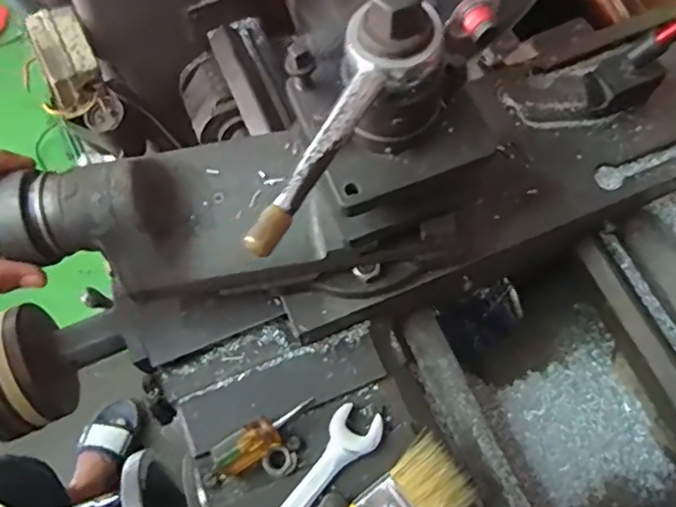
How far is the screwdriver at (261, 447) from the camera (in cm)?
44.7
